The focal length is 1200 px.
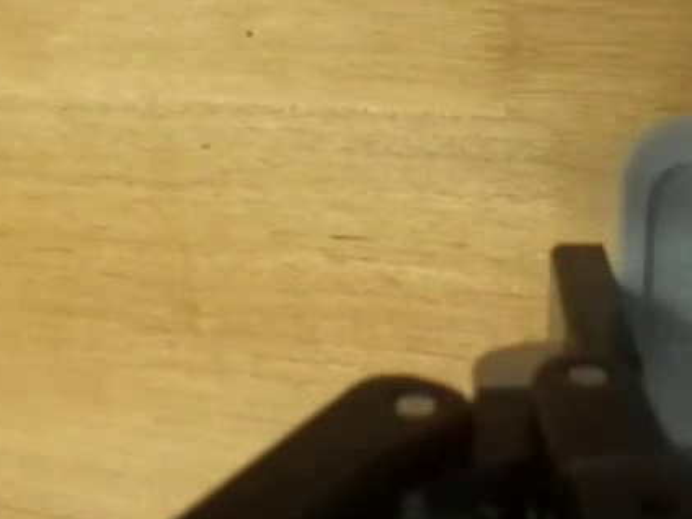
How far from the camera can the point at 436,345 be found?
1.125 feet

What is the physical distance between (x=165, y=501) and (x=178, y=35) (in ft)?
0.532

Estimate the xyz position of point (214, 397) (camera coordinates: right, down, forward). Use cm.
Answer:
(-4.0, 4.3, 38.1)

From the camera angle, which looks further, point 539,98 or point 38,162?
point 38,162

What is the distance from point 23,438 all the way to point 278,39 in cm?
17.9

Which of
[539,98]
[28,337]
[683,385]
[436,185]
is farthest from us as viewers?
[28,337]

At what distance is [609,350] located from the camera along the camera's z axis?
5.30 inches

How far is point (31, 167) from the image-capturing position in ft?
1.204

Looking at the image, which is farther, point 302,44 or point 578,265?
point 302,44

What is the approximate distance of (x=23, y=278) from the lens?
0.387 m

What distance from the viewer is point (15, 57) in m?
0.352

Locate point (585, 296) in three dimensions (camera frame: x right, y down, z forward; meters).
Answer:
(0.030, 0.005, 0.148)

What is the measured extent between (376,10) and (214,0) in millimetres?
46

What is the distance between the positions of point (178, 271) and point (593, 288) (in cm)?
22.9

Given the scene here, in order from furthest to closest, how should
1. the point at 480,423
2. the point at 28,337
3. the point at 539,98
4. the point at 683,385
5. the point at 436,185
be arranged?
the point at 28,337
the point at 436,185
the point at 539,98
the point at 683,385
the point at 480,423

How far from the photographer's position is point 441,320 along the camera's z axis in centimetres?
33.9

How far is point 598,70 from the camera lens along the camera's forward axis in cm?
29.1

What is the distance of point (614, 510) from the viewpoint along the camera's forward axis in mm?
97

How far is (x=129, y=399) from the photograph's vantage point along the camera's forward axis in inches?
15.49

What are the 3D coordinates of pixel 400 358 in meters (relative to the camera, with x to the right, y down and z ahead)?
(0.016, 0.028, 0.349)

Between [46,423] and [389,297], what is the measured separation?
138mm

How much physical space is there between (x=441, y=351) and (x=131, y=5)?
0.425 ft

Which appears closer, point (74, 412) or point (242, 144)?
point (242, 144)
